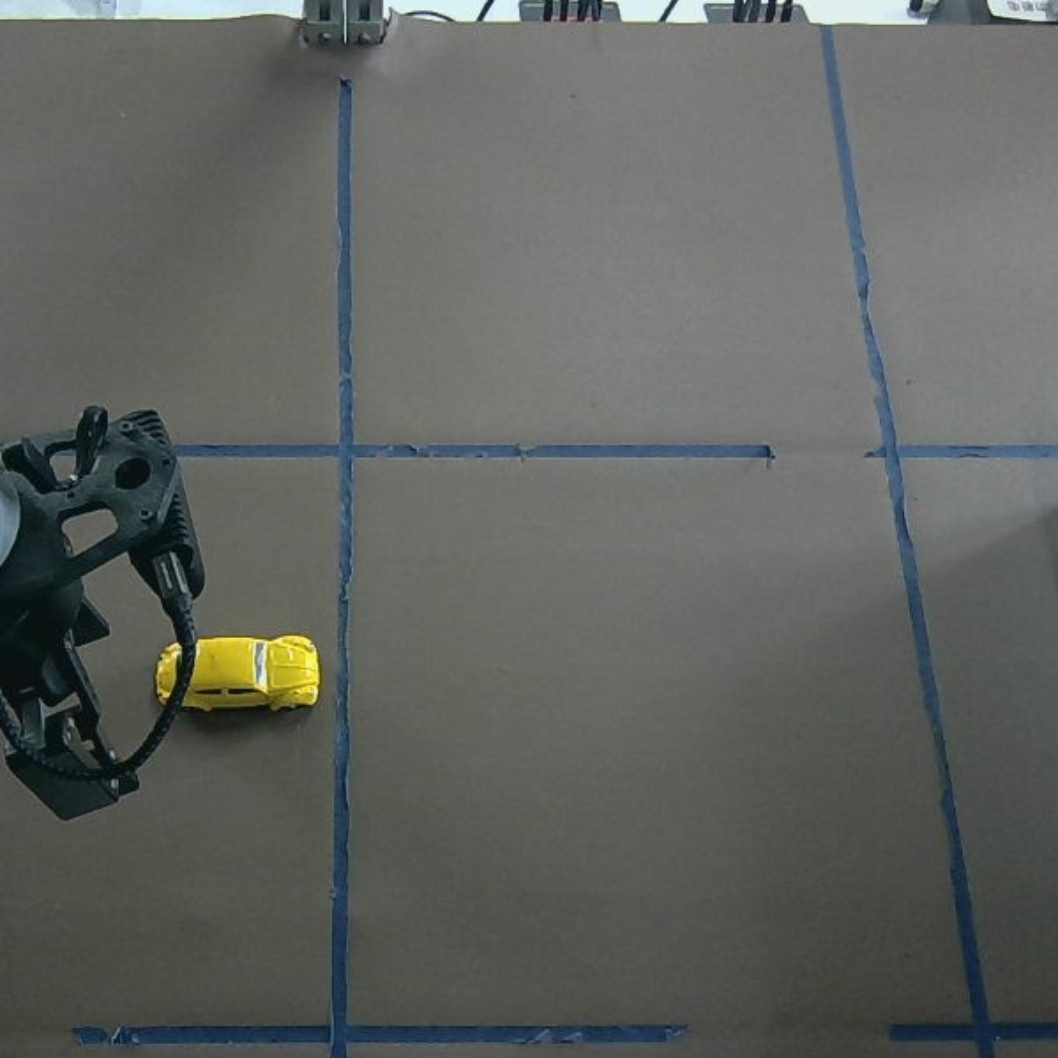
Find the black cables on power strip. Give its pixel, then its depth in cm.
(772, 2), 112.9 cm
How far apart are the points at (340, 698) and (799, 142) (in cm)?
59.5
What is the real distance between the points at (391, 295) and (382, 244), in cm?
5.1
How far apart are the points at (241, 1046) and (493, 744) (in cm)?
24.8
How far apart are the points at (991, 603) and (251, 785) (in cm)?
52.6
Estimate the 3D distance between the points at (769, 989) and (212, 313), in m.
0.61
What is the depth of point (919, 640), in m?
0.85
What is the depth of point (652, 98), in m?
1.02
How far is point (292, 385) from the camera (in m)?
0.92
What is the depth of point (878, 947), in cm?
77.9
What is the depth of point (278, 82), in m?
1.02
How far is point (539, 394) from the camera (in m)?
0.92
